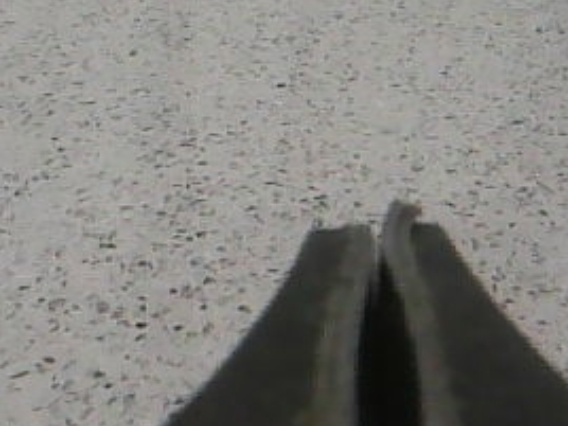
Estimate how far from the lens the spot at (79, 123) is. Give it in m.
=> 0.281 metres.
Is the gap between the camera and the spot at (501, 297) smaller than 0.29 metres? (Y/N)
=> Y.
Determine whether the spot at (431, 54) or the spot at (210, 424) is closer to the camera.
=> The spot at (210, 424).
